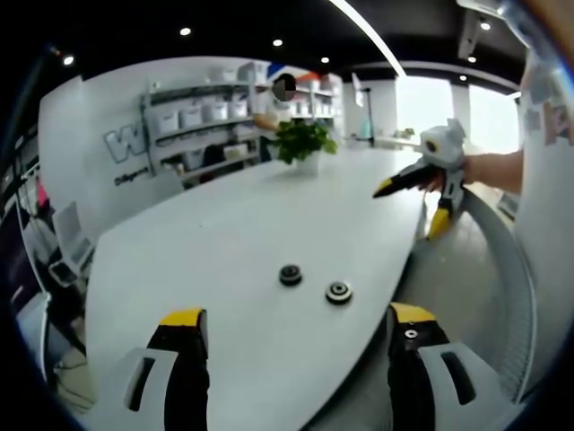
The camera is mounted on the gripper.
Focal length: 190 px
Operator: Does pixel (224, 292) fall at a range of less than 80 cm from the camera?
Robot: Yes.
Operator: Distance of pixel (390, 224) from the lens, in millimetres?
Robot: About 473 mm.
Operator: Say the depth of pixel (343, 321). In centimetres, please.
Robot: About 25.5 cm.
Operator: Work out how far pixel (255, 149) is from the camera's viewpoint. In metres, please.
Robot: About 2.890 m.
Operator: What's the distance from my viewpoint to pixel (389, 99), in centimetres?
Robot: About 399.2 cm.
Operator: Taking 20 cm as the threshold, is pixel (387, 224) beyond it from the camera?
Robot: Yes.
